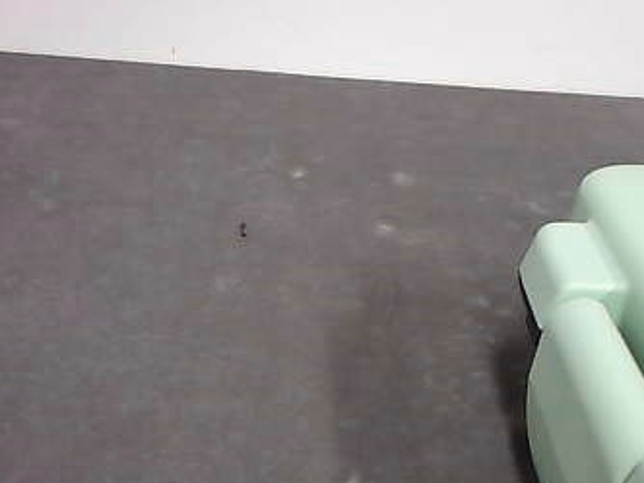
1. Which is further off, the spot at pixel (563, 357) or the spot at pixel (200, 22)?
spot at pixel (200, 22)
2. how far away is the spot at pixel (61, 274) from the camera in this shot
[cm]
41.4
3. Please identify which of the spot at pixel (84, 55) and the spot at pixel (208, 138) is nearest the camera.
spot at pixel (208, 138)
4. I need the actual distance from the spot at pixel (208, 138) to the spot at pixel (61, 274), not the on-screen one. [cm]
18.7
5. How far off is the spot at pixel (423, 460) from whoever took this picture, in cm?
31.4
